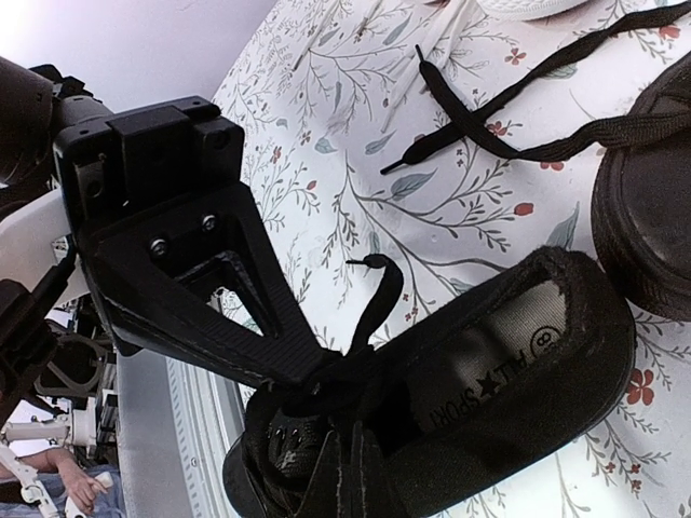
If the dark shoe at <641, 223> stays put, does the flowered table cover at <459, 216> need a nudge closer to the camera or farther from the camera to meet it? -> closer
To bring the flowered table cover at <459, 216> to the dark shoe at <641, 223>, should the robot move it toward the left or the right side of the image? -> right
